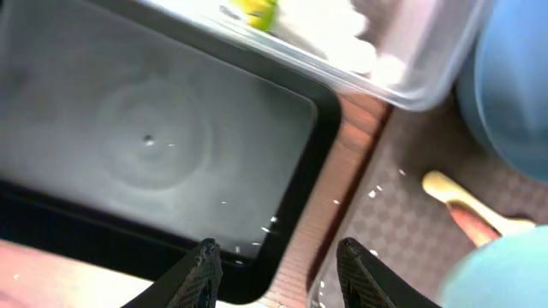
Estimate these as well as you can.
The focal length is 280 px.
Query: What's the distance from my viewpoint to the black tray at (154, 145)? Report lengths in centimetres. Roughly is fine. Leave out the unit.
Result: 23
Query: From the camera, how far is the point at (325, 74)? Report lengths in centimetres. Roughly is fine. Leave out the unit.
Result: 21
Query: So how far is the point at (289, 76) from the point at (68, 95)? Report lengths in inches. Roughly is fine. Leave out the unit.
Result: 7
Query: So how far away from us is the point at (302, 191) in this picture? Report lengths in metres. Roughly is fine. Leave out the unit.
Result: 0.23
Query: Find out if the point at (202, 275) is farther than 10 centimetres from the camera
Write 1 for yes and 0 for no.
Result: 0
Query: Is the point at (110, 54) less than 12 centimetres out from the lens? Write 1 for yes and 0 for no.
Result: 0
